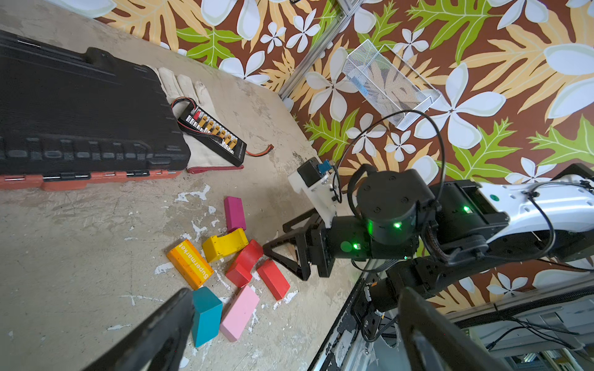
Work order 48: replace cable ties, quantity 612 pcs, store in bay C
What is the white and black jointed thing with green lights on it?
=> It is a robot arm with a gripper on its end.
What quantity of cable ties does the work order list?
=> The work order lists 612 pcs of cable ties.
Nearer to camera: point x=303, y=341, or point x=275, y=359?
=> point x=275, y=359
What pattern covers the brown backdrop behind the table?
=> Leaves and white flowers
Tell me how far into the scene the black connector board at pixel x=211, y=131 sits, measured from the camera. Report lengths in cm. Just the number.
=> 41.4
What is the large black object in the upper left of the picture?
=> A hard plastic case
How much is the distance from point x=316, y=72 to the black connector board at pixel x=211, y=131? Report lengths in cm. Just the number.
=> 63.7
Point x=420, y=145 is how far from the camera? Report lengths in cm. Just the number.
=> 69.2
